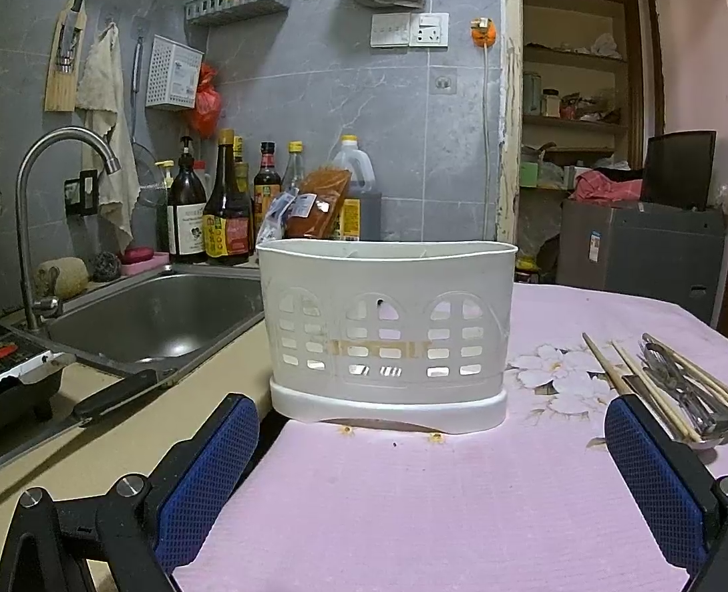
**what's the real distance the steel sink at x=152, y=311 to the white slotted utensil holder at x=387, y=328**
about 60.2 cm

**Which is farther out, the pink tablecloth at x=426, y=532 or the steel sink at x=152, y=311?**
the steel sink

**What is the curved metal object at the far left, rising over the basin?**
A kitchen tap

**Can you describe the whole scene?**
This is a home kitchen with a metal sink on the left, bottles lined up against a grey tiled wall, and a pale plastic holder in the middle. Chopsticks and metal cutlery lie on the right side of a pink cloth with a flower pattern. Behind them, a doorway opens onto cluttered shelves, and two dark gripper fingers with blue pads reach in from the bottom.

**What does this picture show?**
A kitchen seen from between two gripper fingers, with a pale slotted plastic holder standing in front of them on a pink floral cloth.

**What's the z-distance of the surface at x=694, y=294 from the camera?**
about 106.8 cm

